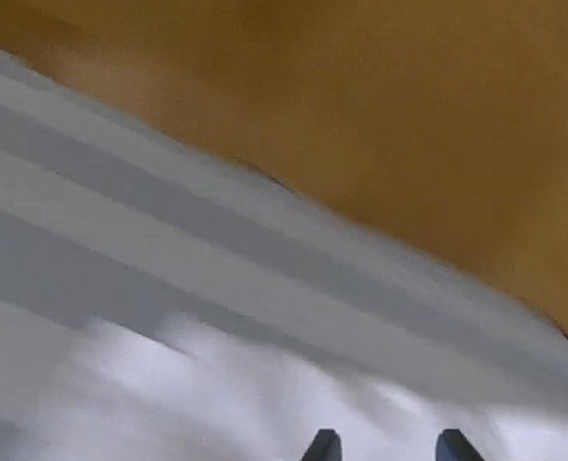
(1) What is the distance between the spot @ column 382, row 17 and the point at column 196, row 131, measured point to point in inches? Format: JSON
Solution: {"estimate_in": 7.4}
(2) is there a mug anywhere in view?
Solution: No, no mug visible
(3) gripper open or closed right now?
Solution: It's open, with a clear gap between the two fingertips.
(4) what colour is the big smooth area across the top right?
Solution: Brownish orange
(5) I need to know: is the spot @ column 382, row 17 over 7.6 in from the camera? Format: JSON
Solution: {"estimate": true}
